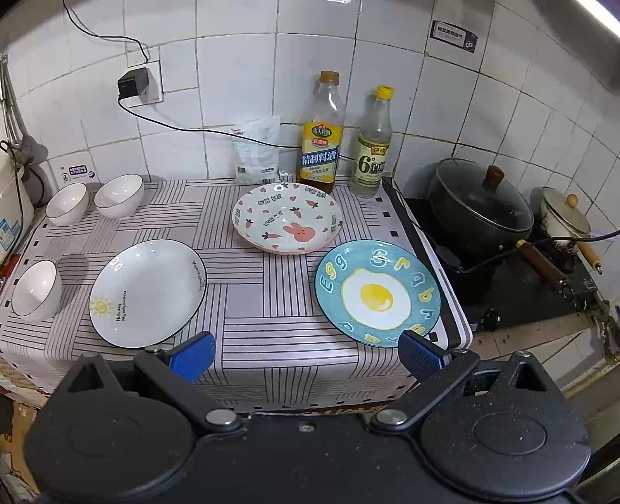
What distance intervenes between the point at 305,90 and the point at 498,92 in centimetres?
47.7

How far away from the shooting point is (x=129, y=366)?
81 millimetres

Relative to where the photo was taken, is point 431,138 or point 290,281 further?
point 431,138

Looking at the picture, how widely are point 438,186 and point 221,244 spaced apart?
0.443m

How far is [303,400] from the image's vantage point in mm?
479

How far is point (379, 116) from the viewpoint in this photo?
490 mm

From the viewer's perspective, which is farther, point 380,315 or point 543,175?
point 543,175

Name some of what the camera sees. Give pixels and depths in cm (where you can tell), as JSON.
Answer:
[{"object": "pink rabbit plate", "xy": [288, 218], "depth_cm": 54.0}, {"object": "small pot", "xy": [561, 216]}, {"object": "black lidded pot", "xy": [480, 202], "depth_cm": 50.3}, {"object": "blue egg plate", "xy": [378, 291], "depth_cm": 44.6}, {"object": "bag", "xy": [255, 151], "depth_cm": 54.7}]

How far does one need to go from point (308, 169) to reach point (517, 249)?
44.1 cm

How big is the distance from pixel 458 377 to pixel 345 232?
18.82 inches

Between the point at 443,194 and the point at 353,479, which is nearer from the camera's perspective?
the point at 353,479

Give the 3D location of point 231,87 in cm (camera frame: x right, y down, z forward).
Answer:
(-14.6, -35.9, 47.9)

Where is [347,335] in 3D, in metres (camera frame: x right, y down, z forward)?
(0.055, 0.085, 0.368)

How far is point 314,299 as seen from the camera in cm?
43.5

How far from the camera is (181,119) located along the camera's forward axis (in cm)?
51.1

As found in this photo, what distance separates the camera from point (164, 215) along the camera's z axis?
0.535 meters

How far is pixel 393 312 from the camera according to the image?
1.387 feet

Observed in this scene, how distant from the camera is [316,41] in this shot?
1.386 feet
